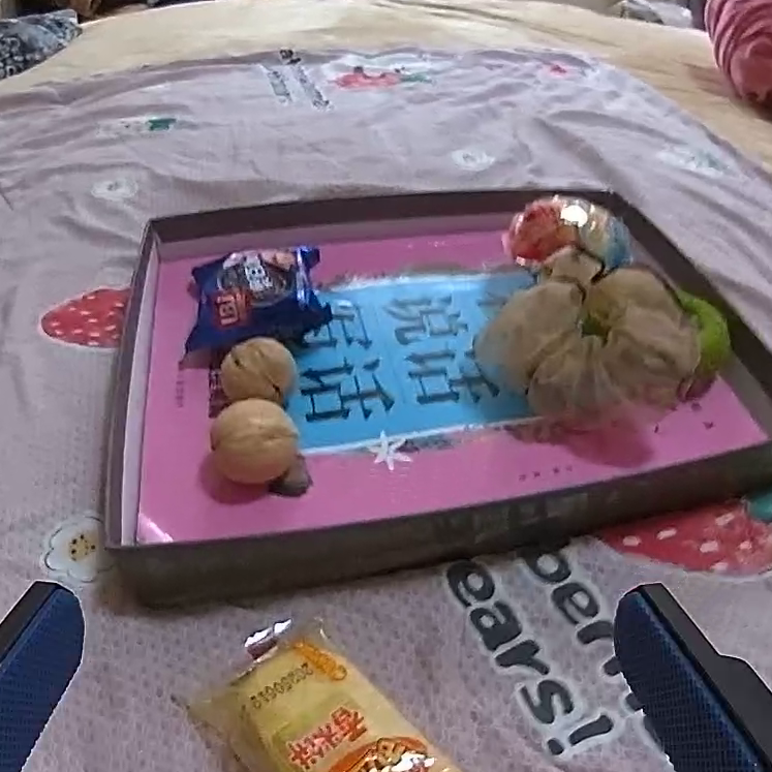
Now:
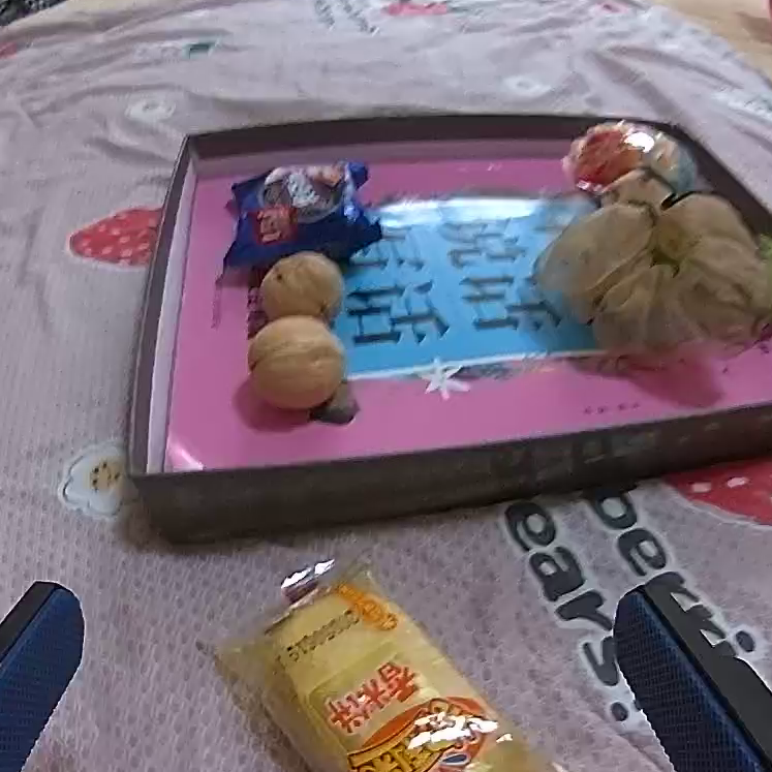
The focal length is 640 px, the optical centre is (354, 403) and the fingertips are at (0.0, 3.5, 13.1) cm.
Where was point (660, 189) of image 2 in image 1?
[590, 264]
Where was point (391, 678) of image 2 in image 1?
[342, 721]
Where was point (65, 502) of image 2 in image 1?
[47, 571]
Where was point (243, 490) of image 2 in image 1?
[208, 559]
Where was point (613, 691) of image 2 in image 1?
[550, 728]
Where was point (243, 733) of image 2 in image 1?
out of view
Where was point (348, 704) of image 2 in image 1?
[306, 744]
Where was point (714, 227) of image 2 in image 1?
[640, 298]
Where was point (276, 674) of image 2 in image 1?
[242, 721]
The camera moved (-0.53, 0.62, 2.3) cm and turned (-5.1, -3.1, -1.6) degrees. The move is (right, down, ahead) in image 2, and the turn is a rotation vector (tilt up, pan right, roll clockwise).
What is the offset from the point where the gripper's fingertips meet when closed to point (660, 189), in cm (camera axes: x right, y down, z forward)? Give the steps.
In image 1: (590, 264)
Lens distortion: too large to triangulate
Depth ~ 23.4 cm
Right of the camera ~ 12.8 cm
Down from the camera ~ -8.9 cm
From the fingertips = (right, down, depth) - fingertips = (12.8, -8.9, 23.4) - (0.0, 3.5, 13.1) = (12.8, -12.4, 10.3) cm
Between the fingers? no
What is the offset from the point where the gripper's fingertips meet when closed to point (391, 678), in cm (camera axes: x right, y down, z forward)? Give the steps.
In image 1: (342, 721)
Lens distortion: too large to triangulate
Depth ~ 14.2 cm
Right of the camera ~ 0.9 cm
Down from the camera ~ 6.5 cm
From the fingertips = (right, down, depth) - fingertips = (0.9, 6.5, 14.2) - (0.0, 3.5, 13.1) = (0.9, 3.0, 1.1) cm
Between the fingers? no
